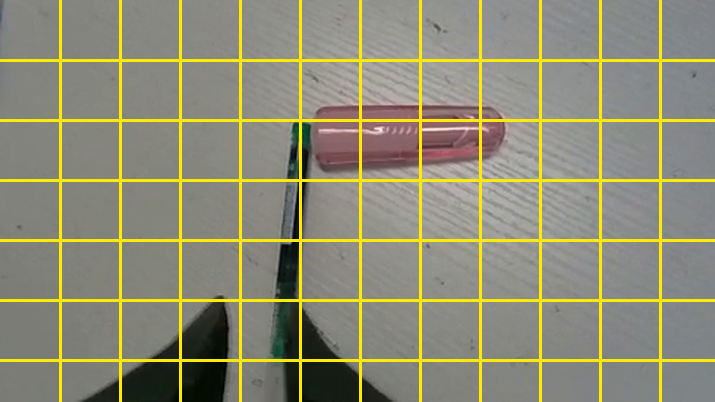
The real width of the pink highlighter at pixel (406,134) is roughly 2.6 cm.
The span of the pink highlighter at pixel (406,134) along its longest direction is 8.5 cm.
